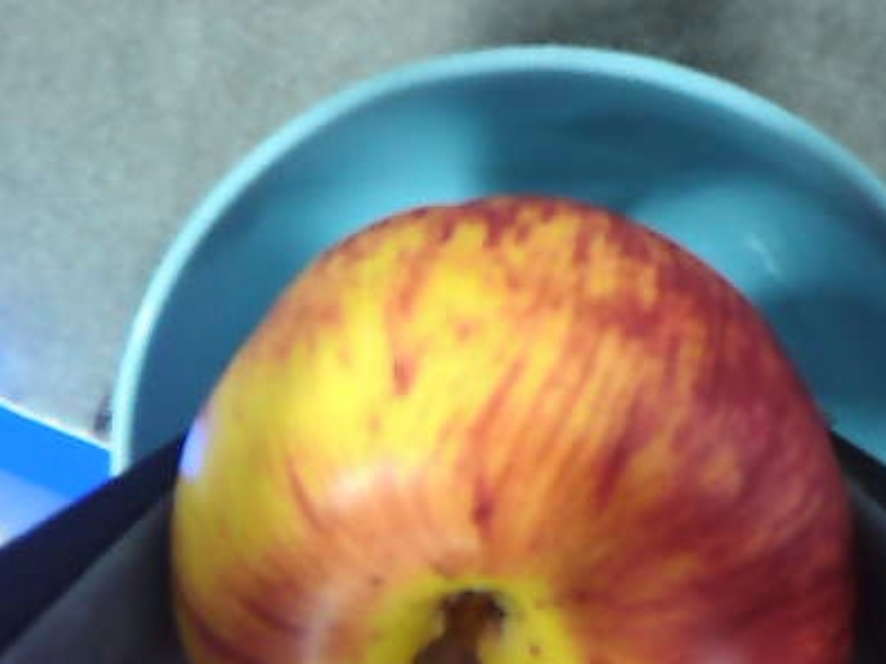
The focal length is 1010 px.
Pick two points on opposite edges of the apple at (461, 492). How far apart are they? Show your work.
Physical size: about 6.3 cm
Opposite edges: (176, 492), (844, 492)
Size in pixels = 844 - 176 = 668 px
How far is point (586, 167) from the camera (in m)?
0.169
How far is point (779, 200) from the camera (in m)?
0.152
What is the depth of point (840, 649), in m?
0.094
